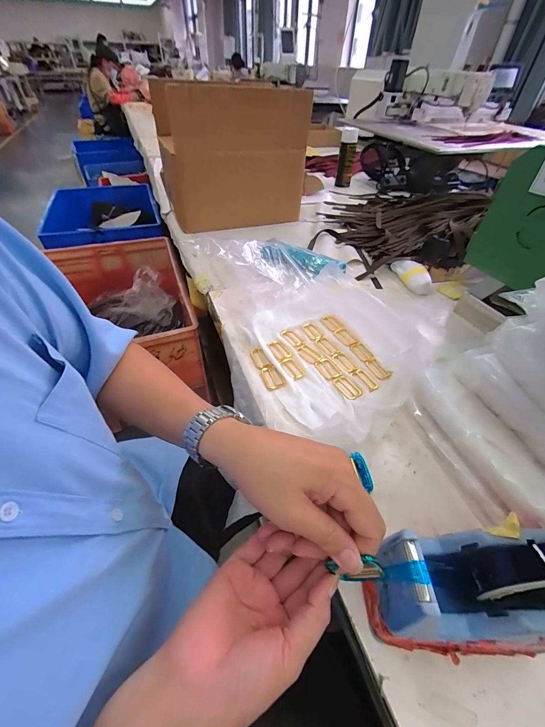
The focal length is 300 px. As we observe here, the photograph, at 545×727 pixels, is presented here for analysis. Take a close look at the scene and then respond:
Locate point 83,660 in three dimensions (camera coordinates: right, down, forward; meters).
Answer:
(-0.117, 0.184, 0.186)

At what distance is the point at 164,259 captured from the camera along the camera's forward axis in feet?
5.475

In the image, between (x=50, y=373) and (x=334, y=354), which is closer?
(x=50, y=373)

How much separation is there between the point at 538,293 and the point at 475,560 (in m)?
0.247

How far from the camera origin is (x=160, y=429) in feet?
1.046

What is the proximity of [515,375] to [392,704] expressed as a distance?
0.318m

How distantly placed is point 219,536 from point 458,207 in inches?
41.00

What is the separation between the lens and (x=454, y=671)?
0.821ft

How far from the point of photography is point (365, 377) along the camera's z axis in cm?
49.0

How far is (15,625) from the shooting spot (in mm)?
164

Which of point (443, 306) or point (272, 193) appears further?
point (272, 193)

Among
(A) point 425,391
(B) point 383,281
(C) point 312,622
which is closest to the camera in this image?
(C) point 312,622

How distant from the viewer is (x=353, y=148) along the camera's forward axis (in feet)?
3.822

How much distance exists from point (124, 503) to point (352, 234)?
0.891 meters

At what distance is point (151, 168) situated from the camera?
1622mm

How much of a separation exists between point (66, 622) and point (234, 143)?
91.8 centimetres

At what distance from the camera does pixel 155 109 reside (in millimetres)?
794

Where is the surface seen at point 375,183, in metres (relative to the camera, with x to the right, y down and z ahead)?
(0.442, -0.775, 1.303)

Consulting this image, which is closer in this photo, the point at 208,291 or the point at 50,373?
the point at 50,373

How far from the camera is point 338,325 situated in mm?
581

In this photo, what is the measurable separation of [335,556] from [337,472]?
6.7 cm

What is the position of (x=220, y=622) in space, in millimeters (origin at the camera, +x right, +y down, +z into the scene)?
(-38, 188, 219)

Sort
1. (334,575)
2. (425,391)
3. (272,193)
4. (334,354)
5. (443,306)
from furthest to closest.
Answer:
(272,193)
(443,306)
(334,354)
(425,391)
(334,575)
